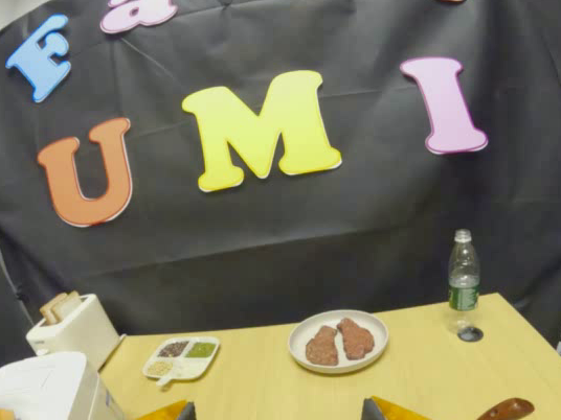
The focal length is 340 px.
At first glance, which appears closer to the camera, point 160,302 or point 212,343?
point 212,343

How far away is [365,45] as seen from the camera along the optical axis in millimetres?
805

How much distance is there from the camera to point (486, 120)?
0.779 metres

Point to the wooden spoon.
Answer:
[495, 415]

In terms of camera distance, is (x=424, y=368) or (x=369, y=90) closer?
(x=424, y=368)

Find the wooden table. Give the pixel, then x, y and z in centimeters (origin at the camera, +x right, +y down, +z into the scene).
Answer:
(336, 395), at (9.7, 34.6, 47.6)

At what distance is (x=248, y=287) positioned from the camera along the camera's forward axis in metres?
0.846

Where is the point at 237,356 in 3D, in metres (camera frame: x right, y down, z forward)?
(-0.093, 0.349, 0.645)

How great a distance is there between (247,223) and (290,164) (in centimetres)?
19.9

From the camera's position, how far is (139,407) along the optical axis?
0.491 m

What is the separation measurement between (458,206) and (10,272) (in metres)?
1.343

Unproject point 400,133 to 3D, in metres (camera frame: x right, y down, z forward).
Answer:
(0.301, -0.235, 0.809)

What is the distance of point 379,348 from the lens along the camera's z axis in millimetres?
581

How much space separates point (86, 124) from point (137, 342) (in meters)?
0.714

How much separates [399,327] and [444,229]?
33.4 centimetres

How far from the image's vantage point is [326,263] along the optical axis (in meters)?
0.838

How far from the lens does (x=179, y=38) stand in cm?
82.9

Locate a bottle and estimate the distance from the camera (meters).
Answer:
[463,280], 0.566 meters

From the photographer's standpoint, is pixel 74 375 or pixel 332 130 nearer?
pixel 74 375

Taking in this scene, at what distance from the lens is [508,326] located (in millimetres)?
554
